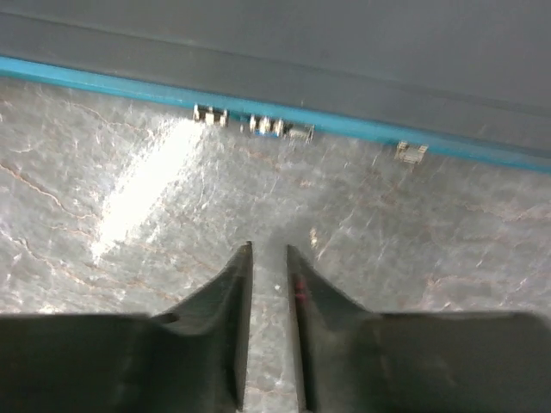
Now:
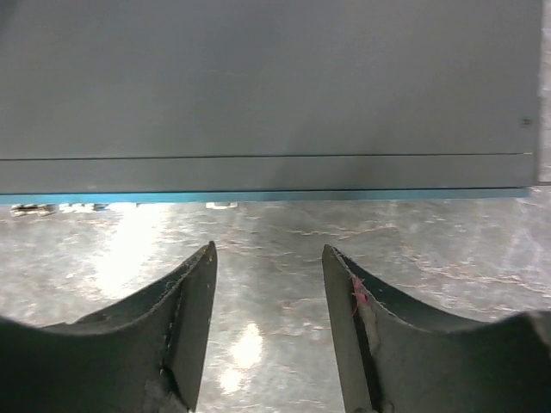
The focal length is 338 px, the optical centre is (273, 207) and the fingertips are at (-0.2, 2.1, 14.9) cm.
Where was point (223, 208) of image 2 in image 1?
[393, 162]
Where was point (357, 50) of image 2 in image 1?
out of view
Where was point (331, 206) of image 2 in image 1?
[505, 182]
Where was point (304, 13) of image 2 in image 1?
out of view
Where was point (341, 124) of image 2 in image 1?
out of view
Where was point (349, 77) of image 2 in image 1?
out of view
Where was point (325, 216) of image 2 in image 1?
[496, 193]
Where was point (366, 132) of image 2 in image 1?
out of view
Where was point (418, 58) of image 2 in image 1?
out of view
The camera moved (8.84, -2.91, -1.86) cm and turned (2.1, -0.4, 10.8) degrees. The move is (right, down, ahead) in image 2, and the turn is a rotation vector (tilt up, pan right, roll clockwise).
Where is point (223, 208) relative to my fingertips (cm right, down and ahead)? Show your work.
In image 1: (393, 162)
Lens distortion: small
With the camera's turn undone = (393, 162) rotated by (-2.1, 0.4, -10.8) degrees = (386, 153)
Disparity in x = 386 - 223 = 163 px
Pixels from centre = 386 - 273 = 113 px
Depth = (focal length * move right - pixels from centre * move ahead) / disparity = (338 * 8.84 - 113 * (-1.86)) / 163 = (2987.92 - (-210.18)) / 163 = 3198.1 / 163 = 19.6 cm
Right of the camera = (x - centre x) * depth / focal length = (223 - 273) * 19.6 / 338 = -2.9 cm
Down from the camera = (y - centre y) * depth / focal length = (208 - 207) * 19.6 / 338 = 0.1 cm
From the fingertips = (right, down, depth) - fingertips = (-2.9, 0.1, 19.6) - (-0.2, 2.1, 14.9) = (-2.7, -2.0, 4.7) cm
Between the fingers? no
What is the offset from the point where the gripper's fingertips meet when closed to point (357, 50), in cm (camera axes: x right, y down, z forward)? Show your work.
In image 1: out of view, so can't triangulate
Depth by eye ~ 15.1 cm
Right of the camera = (x - centre x) * depth / focal length = (357 - 273) * 15.1 / 338 = 3.8 cm
Down from the camera = (y - centre y) * depth / focal length = (50 - 207) * 15.1 / 338 = -7.0 cm
From the fingertips = (right, down, depth) - fingertips = (3.8, -7.0, 15.1) - (-0.2, 2.1, 14.9) = (4.0, -9.1, 0.2) cm
Between the fingers? no
